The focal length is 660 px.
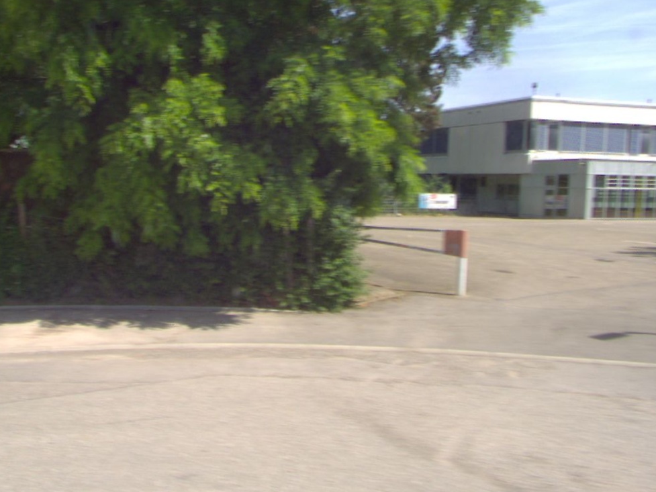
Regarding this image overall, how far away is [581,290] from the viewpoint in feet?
39.8

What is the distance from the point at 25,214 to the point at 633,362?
7976mm

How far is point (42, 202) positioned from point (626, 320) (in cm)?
833

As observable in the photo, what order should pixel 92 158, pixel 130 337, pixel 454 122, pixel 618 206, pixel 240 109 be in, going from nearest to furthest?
pixel 130 337
pixel 240 109
pixel 92 158
pixel 618 206
pixel 454 122

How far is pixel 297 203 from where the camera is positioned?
28.3 ft

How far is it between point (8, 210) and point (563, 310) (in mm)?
8214

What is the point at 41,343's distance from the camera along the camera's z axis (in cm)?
724

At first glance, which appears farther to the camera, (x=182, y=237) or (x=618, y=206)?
(x=618, y=206)

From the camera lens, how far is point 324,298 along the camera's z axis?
391 inches

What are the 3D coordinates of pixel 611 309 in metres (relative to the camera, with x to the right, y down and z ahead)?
(3.94, 0.85, 10.21)

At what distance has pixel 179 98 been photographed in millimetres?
8213

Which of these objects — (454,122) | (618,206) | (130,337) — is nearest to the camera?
(130,337)

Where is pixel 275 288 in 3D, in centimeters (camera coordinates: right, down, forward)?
(-81, 63, 1001)

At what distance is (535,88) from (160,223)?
4473 centimetres

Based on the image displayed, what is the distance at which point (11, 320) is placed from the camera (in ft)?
27.7

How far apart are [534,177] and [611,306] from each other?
3955 centimetres

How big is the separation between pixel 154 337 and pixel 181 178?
249cm

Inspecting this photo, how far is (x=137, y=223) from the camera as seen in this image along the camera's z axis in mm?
9727

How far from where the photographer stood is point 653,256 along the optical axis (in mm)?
19234

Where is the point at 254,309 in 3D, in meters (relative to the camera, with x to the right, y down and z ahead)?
(-1.10, 0.90, 9.68)

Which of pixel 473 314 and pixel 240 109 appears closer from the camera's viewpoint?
pixel 240 109

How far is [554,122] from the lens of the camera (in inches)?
1942

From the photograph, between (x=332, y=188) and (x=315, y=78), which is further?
(x=332, y=188)
